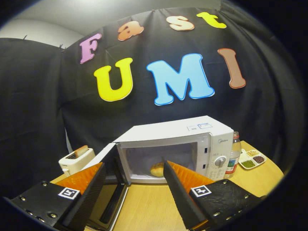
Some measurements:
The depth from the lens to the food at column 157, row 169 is 39 centimeters.
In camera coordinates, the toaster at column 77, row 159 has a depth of 40 centimeters.
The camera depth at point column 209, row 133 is 31 centimeters.
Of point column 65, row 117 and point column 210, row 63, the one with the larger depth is point column 65, row 117.
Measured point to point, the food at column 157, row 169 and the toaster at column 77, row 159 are 35 centimeters apart.
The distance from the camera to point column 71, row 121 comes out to 79 centimeters.
